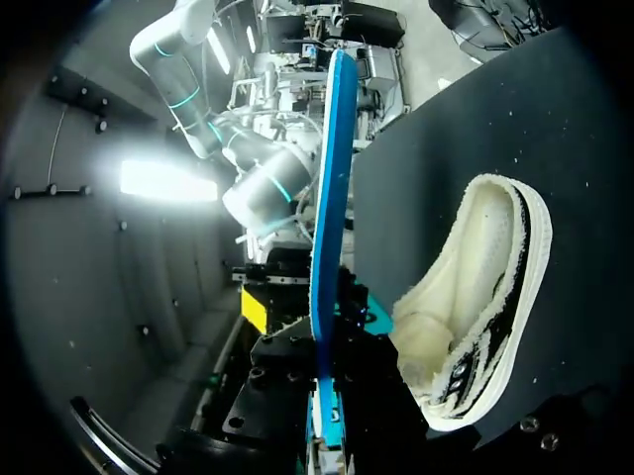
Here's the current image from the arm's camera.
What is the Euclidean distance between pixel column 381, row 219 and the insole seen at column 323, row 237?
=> 38.6 cm
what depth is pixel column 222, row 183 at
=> 409.4 cm
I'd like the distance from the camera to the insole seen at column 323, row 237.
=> 7.4 cm
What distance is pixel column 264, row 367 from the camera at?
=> 7.2 cm
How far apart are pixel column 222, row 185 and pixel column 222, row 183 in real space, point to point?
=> 4.5 cm
